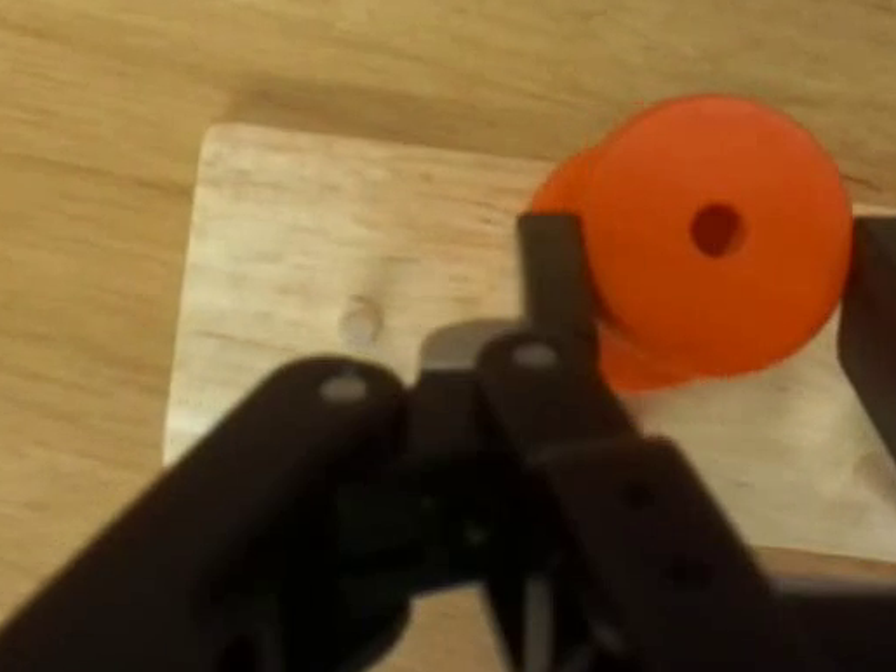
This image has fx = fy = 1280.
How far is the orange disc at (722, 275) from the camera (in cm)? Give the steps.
True size ≈ 3.5 cm
Edges: (651, 109), (762, 368)
Size in the image = √((762 − 651)² + (368 − 109)²) = 282 px
Depth = focal length × true size ÷ size in the image = 1280 × 3.5 ÷ 282 = 15.9 cm
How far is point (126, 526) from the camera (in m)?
0.100
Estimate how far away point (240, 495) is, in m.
0.103
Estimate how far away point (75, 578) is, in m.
0.094
